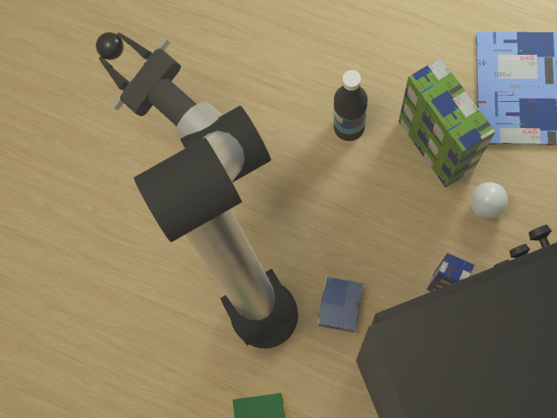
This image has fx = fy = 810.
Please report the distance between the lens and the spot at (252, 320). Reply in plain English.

The camera sees the spot at (252, 320) at a depth of 4.4 ft.

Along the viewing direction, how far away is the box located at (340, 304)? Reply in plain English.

The box located at (340, 304) appears at a camera distance of 4.8 ft.

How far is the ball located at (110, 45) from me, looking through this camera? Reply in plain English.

The ball located at (110, 45) lies at roughly 4.1 ft from the camera.

